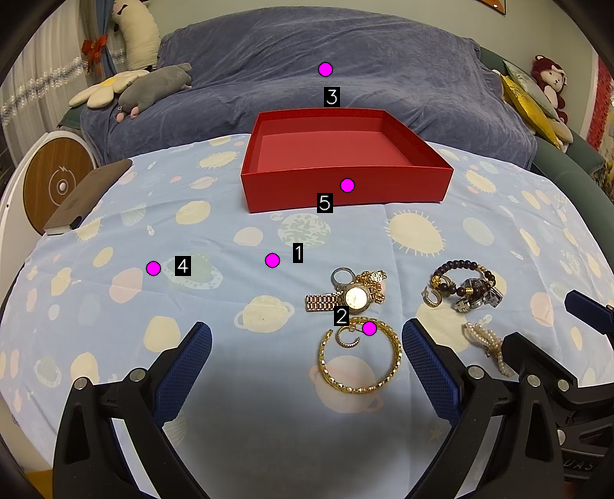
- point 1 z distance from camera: 210 mm
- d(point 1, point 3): 1117 mm
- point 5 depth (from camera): 237 mm
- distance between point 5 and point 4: 217 mm
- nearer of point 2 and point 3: point 2
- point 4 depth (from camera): 202 mm
